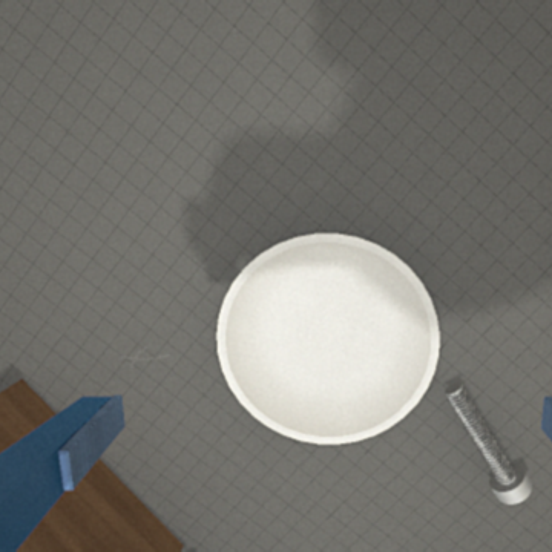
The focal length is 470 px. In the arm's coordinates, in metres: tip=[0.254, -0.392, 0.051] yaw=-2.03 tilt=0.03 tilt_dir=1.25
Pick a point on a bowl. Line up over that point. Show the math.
Bowl: pixel (328, 339)
Going straight down, the gripper lands at: (338, 312)
Error right in the image ≈ -0.004 m
Error up in the image ≈ -0.012 m
Image right, in the arm's axes = (cos(yaw), sin(yaw)) = (cos(-2.03), sin(-2.03)) = (-0.443, -0.896)
Image up, in the arm's axes = (-sin(yaw), cos(yaw)) = (0.896, -0.443)
Move = error right × image right + error up × image up = -0.004 × (-0.443, -0.896) + (-0.012) × (0.896, -0.443) = (-0.009, 0.009) m
New position = tip + move = (0.254, -0.392) + (-0.009, 0.009) = (0.245, -0.383) m
Distance to move = √((-0.009)² + 0.009²) = 0.013 m
Lined up already (within 0.02 m)? 0.013 < 0.02, so yes
